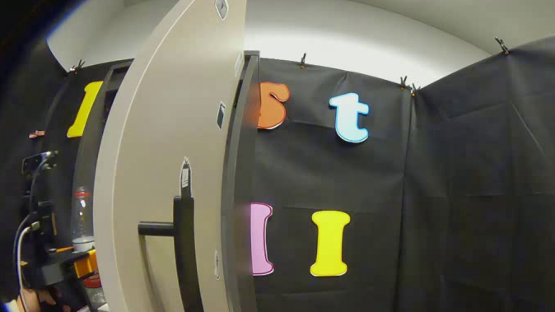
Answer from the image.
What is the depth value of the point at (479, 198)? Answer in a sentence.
I'd say 61.9 cm.
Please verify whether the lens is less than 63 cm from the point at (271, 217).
Nope.
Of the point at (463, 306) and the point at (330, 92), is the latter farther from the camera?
Yep.
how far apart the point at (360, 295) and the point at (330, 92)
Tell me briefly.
About 101.7 cm, straight-line.
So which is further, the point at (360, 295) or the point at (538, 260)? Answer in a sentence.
That's the point at (360, 295).
